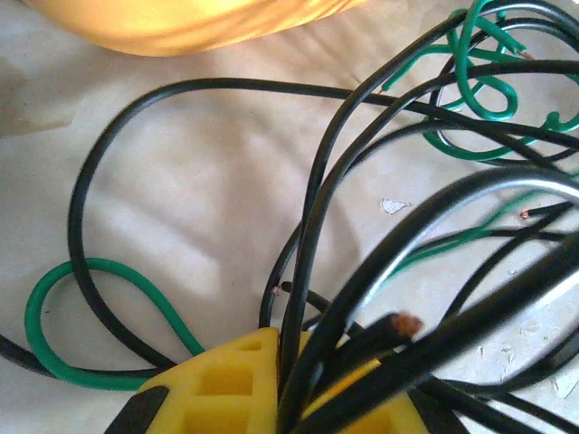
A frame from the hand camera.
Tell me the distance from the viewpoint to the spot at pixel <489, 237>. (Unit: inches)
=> About 5.5 inches.
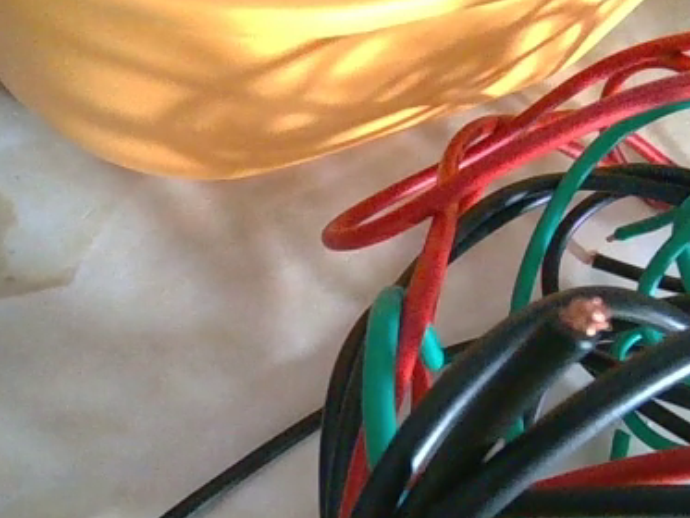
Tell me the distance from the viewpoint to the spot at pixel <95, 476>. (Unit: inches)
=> About 4.7 inches.
